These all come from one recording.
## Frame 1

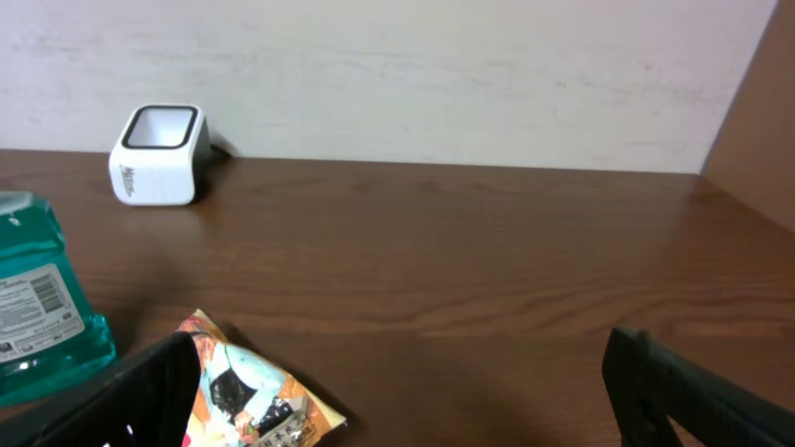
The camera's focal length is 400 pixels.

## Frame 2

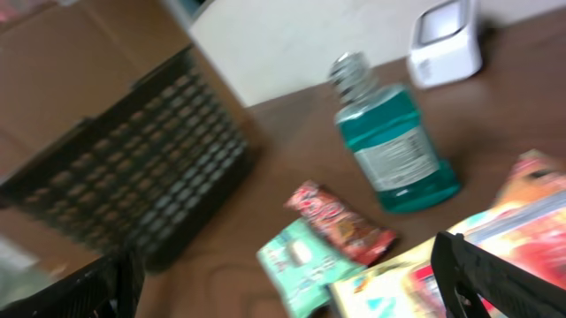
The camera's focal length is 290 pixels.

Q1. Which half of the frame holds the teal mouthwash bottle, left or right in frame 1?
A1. left

